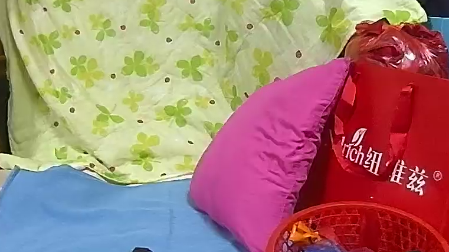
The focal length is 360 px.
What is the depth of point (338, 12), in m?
0.826
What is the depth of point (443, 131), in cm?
46.5
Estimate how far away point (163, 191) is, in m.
0.941
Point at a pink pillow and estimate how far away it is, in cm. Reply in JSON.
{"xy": [249, 177], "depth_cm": 64.9}
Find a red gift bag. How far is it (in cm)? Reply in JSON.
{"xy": [400, 142], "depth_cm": 52.2}
